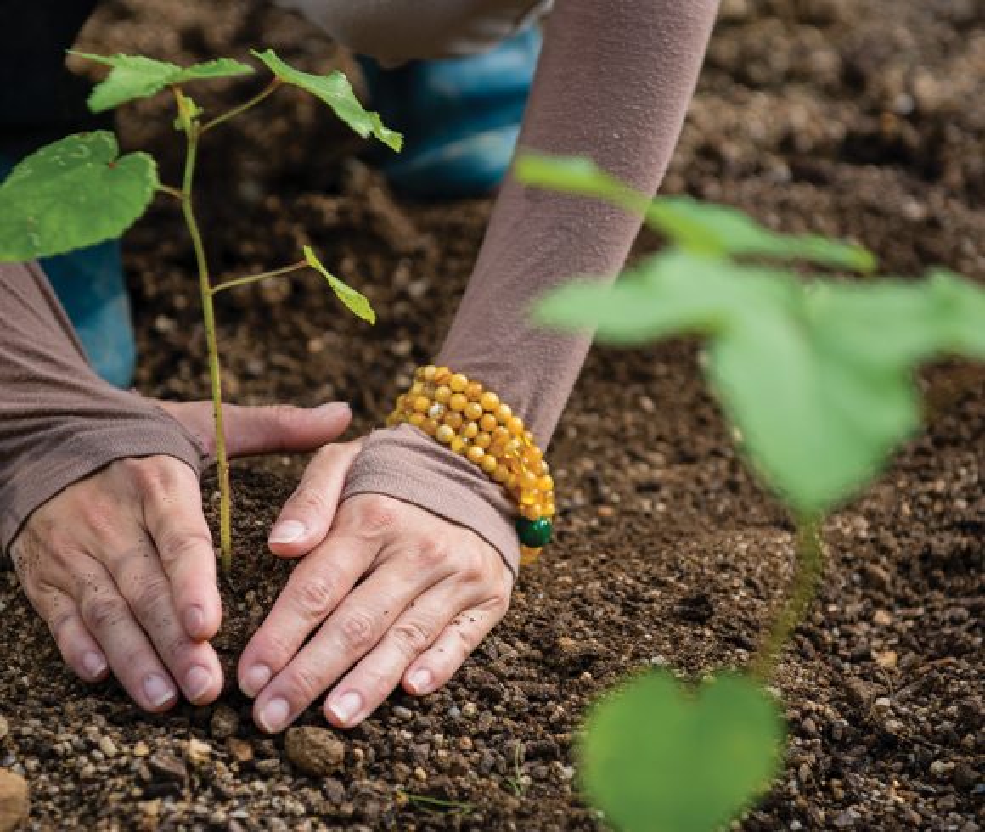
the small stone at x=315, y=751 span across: 0.021 meters
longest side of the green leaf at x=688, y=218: 0.093 meters
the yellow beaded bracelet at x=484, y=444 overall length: 0.078 meters
